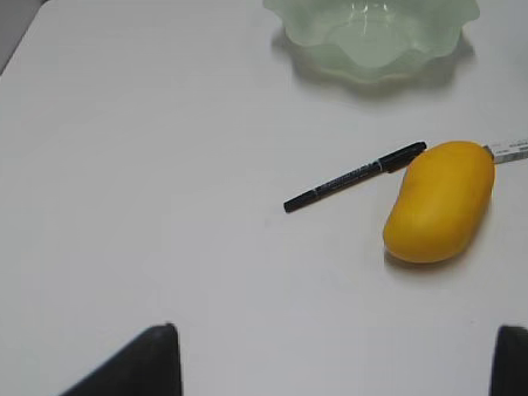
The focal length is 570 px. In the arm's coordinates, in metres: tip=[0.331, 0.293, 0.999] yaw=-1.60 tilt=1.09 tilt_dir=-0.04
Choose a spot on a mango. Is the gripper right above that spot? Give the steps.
Mango: at (440, 200)
Spot straight below the gripper: below the image
Gap right in the image ≈ 0.084 m
Gap up in the image ≈ 0.216 m
Image right, in the arm's axes = (cos(yaw), sin(yaw)) = (cos(-1.60), sin(-1.60)) = (-0.029, -1.000)
Image up, in the arm's axes = (-sin(yaw), cos(yaw)) = (1.000, -0.029)
Move = gap right × image right + gap up × image up = 0.084 × (-0.029, -1.000) + 0.216 × (1.000, -0.029) = (0.214, -0.090) m
Goal = tip + move = (0.331, 0.293) + (0.214, -0.090) = (0.545, 0.203) m
Distance to move = √(0.214² + (-0.090)²) = 0.232 m
Lined up (within 0.02 m)? 0.232 ≥ 0.02, so no
